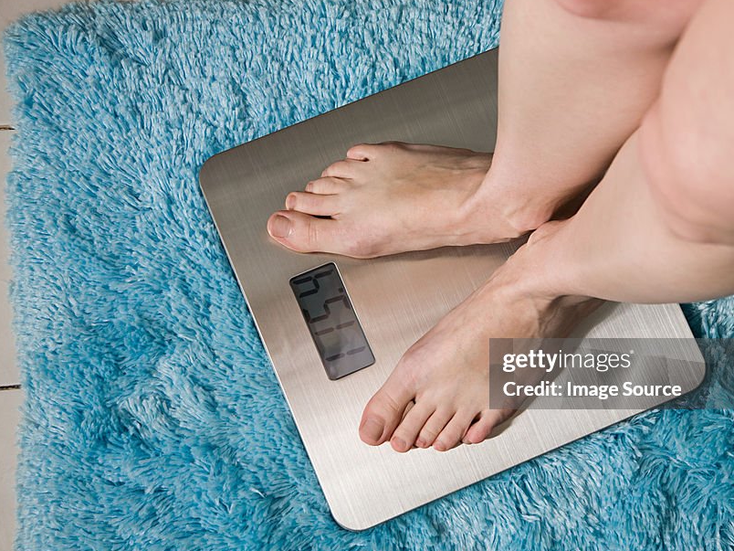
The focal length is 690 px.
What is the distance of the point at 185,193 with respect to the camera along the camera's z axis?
71cm

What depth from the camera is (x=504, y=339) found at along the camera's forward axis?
56 centimetres

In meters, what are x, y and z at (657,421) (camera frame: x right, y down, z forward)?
(0.27, 0.14, 0.64)

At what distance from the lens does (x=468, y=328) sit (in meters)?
0.57

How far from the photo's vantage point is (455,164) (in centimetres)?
62

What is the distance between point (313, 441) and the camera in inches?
24.3

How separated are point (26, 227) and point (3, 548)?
321mm

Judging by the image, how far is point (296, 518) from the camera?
2.08 ft

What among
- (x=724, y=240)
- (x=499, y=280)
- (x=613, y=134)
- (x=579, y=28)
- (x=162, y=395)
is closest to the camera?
(x=724, y=240)

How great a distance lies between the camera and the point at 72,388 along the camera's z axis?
2.21ft

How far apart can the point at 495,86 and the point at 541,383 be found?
30cm

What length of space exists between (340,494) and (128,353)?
0.25 m

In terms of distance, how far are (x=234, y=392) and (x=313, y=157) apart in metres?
0.24

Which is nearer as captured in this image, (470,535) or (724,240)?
(724,240)

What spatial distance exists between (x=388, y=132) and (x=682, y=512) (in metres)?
0.45

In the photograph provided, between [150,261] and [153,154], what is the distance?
11 centimetres

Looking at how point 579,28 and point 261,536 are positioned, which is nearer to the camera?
point 579,28

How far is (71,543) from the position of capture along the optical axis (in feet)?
2.11

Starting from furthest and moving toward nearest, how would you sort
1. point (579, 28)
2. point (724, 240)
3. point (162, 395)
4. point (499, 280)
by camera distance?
point (162, 395) → point (499, 280) → point (579, 28) → point (724, 240)

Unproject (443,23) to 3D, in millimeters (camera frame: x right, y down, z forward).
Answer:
(84, -277, 754)

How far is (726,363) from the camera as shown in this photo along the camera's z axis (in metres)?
0.65

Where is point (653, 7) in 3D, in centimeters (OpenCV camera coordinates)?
(14, -13, 33)

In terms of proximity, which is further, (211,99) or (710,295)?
(211,99)
